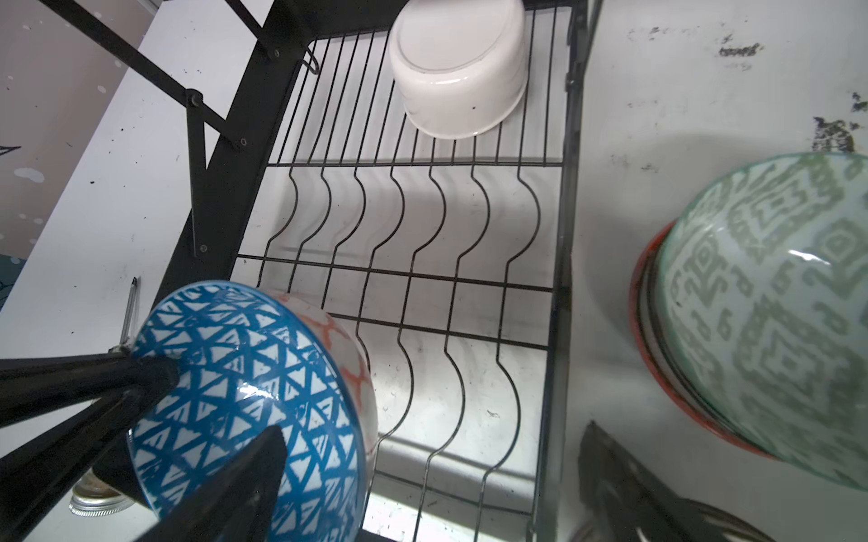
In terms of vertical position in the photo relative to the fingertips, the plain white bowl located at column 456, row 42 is further up.
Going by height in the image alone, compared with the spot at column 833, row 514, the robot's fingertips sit higher.
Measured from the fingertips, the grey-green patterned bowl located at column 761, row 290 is 7 in away.
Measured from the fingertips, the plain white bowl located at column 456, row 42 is 9 in away.
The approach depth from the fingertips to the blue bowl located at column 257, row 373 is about 2 in.
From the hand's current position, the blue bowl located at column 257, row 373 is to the left.
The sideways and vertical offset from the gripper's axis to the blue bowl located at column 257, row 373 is 3 in left and 1 in down.
